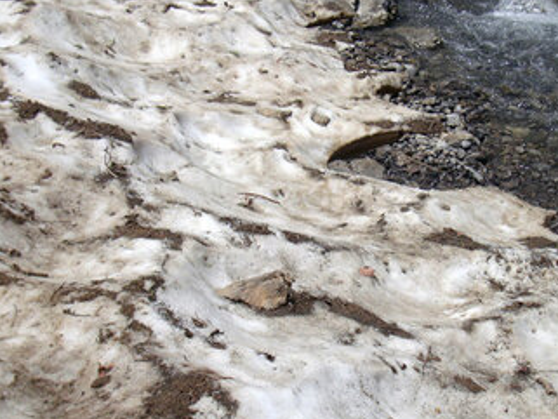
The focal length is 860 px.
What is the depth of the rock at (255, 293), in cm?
468.4
